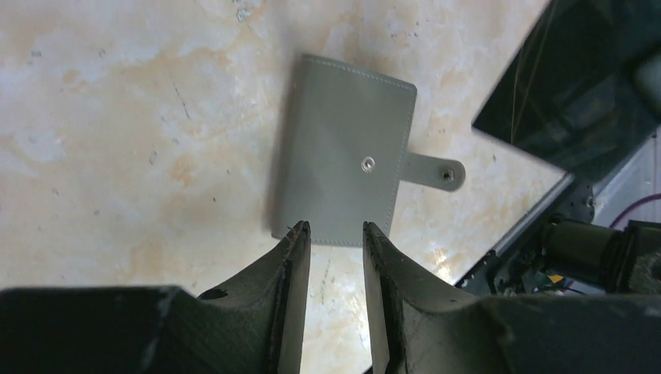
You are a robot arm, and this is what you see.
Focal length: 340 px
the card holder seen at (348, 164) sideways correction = Right by 7 millimetres
